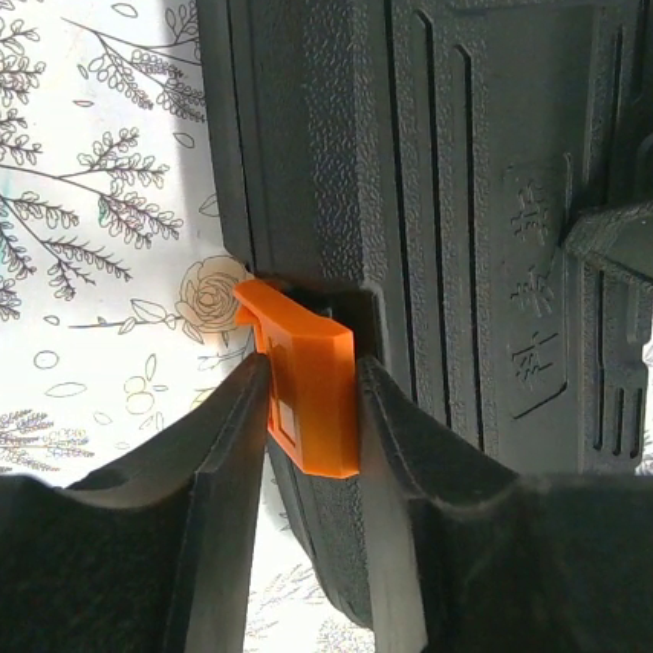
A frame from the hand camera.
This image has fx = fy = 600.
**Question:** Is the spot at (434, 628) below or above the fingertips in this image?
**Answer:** Below

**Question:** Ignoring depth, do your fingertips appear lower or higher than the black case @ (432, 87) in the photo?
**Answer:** Lower

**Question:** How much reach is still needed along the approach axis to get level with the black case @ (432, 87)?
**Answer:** Around 43 millimetres

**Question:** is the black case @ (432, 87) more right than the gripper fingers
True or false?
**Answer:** True

